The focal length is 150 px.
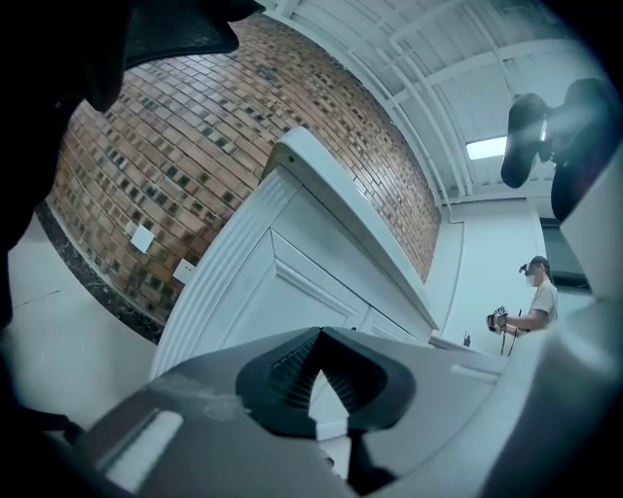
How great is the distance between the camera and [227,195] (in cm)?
54.5

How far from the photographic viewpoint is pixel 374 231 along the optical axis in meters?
0.254

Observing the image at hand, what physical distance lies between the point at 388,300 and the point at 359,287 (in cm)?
13.1

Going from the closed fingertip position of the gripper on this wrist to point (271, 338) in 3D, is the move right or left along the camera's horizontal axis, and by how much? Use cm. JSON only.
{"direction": "left", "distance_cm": 3.6}

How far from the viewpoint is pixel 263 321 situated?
211mm

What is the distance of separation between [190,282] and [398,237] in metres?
1.335

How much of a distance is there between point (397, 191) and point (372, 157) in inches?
15.15

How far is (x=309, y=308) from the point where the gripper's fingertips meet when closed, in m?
0.152

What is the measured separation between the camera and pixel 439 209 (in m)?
1.757

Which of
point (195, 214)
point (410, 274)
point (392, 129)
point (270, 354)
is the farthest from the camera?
point (392, 129)

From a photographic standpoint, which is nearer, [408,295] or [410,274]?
[410,274]

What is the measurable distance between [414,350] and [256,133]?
34.75 inches

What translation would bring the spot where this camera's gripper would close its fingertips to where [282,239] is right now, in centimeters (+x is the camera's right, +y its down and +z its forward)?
(-5.8, -7.2, 10.8)

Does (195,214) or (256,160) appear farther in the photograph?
(256,160)

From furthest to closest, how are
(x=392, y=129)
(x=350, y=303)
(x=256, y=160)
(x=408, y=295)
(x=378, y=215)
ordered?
(x=392, y=129) > (x=256, y=160) > (x=408, y=295) > (x=350, y=303) > (x=378, y=215)

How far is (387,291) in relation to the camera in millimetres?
359

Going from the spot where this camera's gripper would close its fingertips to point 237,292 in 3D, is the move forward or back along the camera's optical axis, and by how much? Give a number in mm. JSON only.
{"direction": "forward", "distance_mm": 78}

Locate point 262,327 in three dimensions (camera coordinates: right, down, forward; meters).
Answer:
(-0.085, 0.120, 0.211)

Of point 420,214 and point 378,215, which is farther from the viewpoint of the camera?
point 420,214

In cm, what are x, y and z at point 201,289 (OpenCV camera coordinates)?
(-15.2, 5.0, 16.4)

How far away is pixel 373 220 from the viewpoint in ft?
0.825

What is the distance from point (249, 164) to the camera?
0.578 meters

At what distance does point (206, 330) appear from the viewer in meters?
0.166

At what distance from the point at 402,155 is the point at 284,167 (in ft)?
5.247

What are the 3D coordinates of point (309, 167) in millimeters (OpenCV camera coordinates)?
(-10, -118, 189)

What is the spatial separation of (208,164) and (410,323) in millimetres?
1021

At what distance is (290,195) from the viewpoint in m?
0.219
